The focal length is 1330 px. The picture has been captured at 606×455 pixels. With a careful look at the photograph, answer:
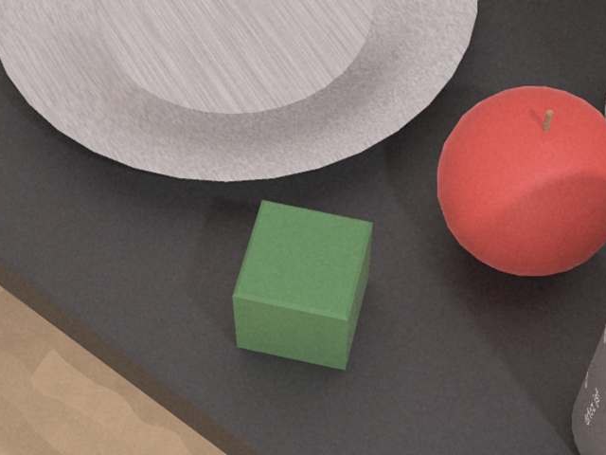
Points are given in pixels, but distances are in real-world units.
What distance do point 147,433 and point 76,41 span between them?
3.025ft

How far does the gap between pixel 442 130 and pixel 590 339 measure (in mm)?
114

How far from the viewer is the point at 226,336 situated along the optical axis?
51.7 cm

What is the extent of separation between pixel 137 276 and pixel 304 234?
80 mm

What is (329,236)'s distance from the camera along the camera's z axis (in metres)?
0.491

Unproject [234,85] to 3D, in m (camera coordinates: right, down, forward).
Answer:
(-0.030, -0.062, 0.578)

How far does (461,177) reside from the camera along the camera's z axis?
493 millimetres

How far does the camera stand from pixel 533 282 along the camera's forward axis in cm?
53.0

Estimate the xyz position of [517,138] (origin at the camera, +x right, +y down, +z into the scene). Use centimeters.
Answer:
(7.9, -3.2, 48.5)

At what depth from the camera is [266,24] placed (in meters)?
0.596

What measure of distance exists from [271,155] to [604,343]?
0.552 ft

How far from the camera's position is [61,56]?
576 millimetres

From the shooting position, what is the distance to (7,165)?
560 mm

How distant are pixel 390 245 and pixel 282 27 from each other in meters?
0.121

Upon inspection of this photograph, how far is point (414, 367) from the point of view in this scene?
1.672ft

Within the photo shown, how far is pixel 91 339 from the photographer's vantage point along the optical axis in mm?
530

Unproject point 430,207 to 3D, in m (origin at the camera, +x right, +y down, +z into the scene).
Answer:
(0.053, -0.008, 0.549)
